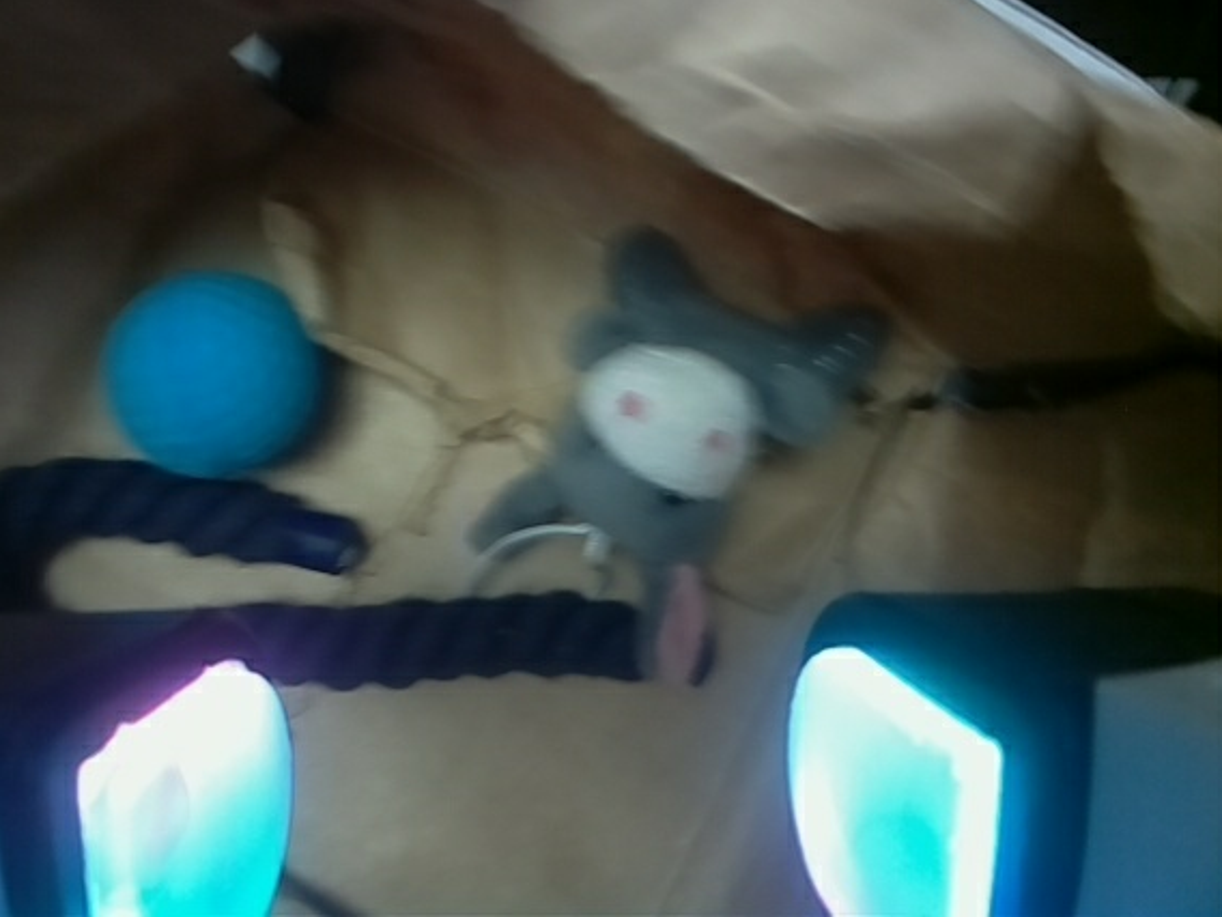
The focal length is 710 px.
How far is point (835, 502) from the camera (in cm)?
15.6
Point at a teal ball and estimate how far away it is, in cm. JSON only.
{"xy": [207, 373], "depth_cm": 13.3}
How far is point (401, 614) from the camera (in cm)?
14.4
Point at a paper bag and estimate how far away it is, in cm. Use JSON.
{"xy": [827, 57], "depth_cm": 6.4}
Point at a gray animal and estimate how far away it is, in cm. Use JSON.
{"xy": [687, 422], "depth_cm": 11.8}
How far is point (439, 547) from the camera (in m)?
0.16
